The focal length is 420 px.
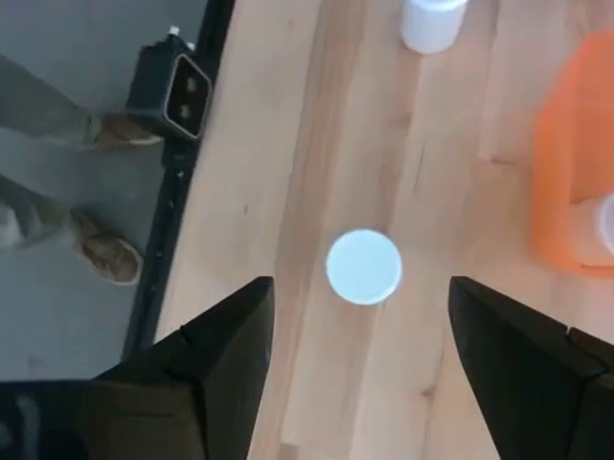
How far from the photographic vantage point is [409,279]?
0.869ft

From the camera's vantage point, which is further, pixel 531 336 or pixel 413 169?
pixel 413 169

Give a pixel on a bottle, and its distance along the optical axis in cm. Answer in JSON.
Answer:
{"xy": [434, 22], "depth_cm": 24.4}

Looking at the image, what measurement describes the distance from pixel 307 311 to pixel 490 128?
170mm

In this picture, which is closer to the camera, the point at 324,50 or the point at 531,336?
the point at 531,336

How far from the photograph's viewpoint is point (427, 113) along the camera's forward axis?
27.6 centimetres

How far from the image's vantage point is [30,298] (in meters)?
1.200

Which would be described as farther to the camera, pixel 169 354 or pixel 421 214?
pixel 421 214

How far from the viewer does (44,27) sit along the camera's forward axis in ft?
4.176

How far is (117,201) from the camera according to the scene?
1.134m

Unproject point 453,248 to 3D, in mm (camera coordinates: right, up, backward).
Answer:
(94, -12, -263)

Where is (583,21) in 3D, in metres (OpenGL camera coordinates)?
(0.187, 0.141, -0.267)

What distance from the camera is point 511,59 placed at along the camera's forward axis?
27.1cm

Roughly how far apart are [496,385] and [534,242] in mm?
204

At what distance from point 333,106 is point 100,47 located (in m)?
1.202

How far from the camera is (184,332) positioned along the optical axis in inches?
2.99

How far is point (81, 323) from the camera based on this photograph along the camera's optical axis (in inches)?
45.81

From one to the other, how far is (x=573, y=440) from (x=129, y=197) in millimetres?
1192
